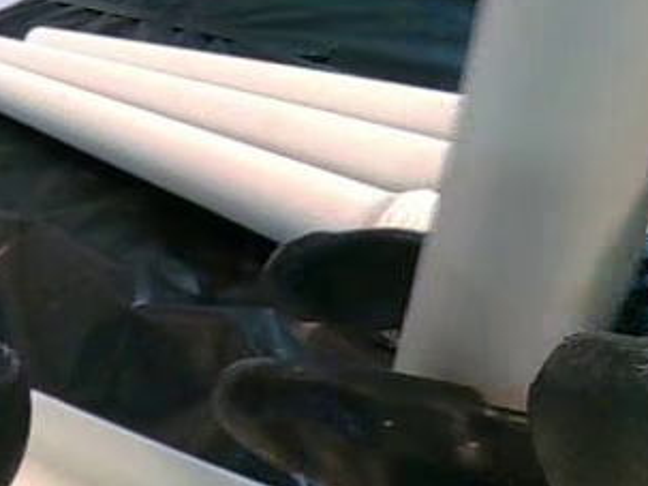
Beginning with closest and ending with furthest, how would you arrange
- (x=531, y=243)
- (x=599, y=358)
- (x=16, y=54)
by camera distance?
1. (x=599, y=358)
2. (x=531, y=243)
3. (x=16, y=54)

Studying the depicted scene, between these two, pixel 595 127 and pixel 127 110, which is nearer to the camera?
pixel 595 127

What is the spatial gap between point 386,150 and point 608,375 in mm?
291

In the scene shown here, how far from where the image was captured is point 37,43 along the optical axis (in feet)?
1.745

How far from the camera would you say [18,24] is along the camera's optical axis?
64.4 centimetres

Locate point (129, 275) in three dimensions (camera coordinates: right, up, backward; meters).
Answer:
(-0.079, -0.013, -0.345)

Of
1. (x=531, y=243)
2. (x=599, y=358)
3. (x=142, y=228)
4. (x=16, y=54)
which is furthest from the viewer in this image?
(x=16, y=54)

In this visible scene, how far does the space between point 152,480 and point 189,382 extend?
70 millimetres

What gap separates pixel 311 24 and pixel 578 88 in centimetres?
46.8

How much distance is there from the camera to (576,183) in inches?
5.11

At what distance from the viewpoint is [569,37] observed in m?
0.122

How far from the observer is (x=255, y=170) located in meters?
0.368

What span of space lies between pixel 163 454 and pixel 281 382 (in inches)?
3.87

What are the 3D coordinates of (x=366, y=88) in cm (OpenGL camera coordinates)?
(1.9, 7.0, -41.5)

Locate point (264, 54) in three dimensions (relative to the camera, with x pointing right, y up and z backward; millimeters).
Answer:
(-38, 115, -543)

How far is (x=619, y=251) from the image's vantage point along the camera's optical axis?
0.452 feet

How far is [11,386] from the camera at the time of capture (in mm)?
90

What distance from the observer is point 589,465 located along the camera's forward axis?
94mm

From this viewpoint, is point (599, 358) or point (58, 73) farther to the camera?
point (58, 73)

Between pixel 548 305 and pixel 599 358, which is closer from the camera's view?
pixel 599 358

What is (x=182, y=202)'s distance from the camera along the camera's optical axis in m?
0.390

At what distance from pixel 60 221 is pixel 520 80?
0.956 ft

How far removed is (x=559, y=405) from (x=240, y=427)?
2.41 inches
